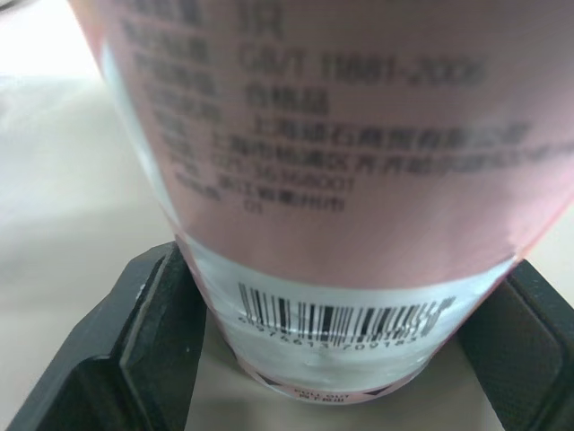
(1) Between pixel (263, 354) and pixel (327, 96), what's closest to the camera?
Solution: Pixel (327, 96)
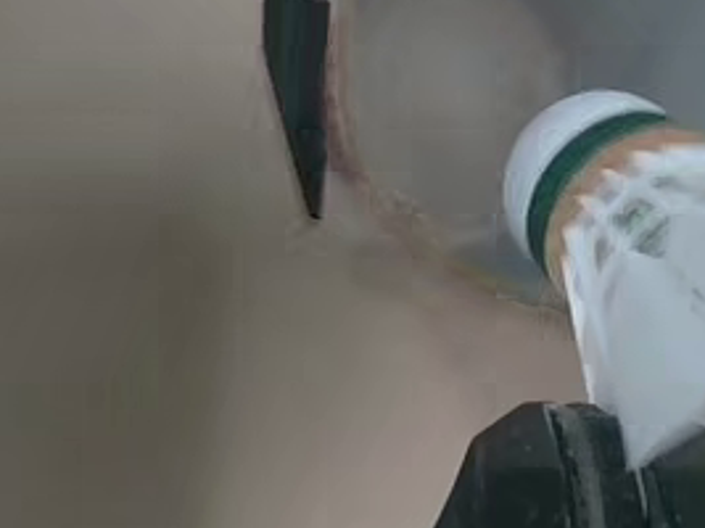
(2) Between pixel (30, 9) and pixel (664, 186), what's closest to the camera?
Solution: Pixel (664, 186)
